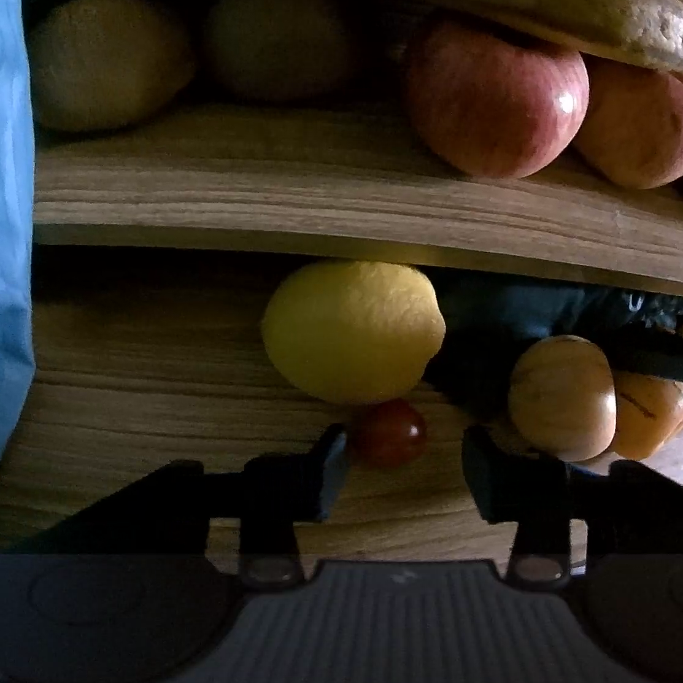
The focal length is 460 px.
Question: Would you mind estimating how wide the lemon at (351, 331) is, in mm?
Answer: about 62 mm

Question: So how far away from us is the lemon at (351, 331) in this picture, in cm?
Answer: about 13.9 cm

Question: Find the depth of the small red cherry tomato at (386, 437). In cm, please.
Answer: about 15.7 cm

